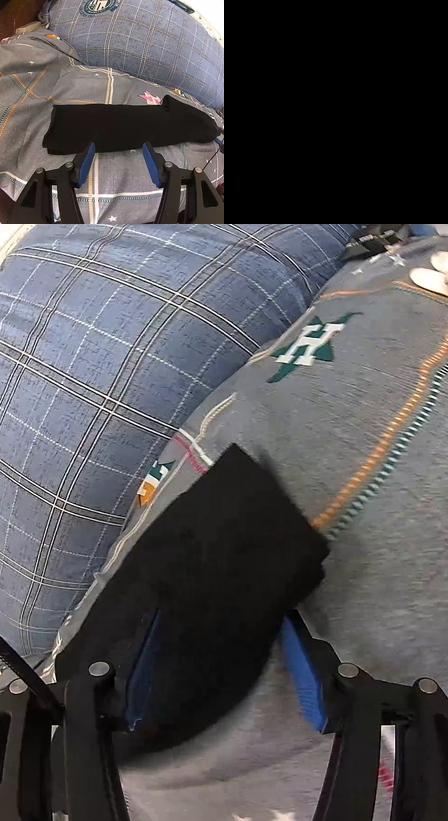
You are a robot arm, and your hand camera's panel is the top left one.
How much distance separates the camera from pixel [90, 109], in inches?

I'd say 8.9 in.

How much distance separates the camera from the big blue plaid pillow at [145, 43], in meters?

Approximately 0.359 m.

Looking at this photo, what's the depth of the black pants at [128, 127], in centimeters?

Depth: 21.7 cm.

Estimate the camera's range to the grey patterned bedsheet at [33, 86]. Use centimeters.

About 20.5 cm.

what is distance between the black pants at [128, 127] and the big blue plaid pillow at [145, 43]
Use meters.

About 0.366 m apart.

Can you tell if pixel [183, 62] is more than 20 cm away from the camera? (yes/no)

Yes.

